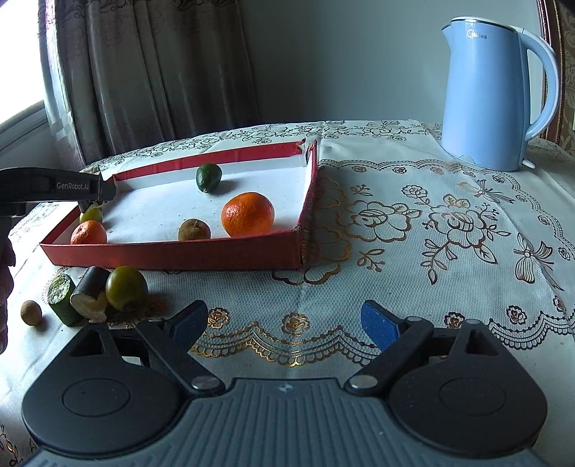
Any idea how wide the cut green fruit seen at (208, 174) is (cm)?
Probably around 3.0 cm.
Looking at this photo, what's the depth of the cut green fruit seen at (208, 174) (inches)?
About 11.9 in.
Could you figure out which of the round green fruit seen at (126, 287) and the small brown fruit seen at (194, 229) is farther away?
The small brown fruit is deeper.
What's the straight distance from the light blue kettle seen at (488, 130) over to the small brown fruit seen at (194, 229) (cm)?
Looks like 39.5 cm.
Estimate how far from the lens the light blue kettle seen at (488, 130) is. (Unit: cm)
Roughly 27.7 cm from the viewpoint.
